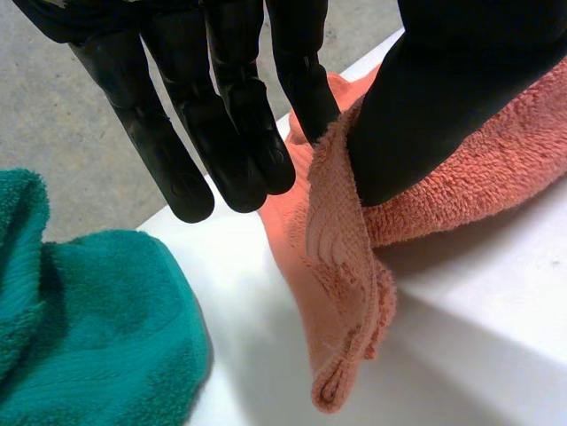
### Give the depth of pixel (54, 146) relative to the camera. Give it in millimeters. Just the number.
532

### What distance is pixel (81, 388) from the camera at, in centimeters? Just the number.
16.9

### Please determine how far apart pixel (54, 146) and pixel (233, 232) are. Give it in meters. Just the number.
0.391

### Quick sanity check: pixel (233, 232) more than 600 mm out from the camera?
No

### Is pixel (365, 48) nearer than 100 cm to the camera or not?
Yes

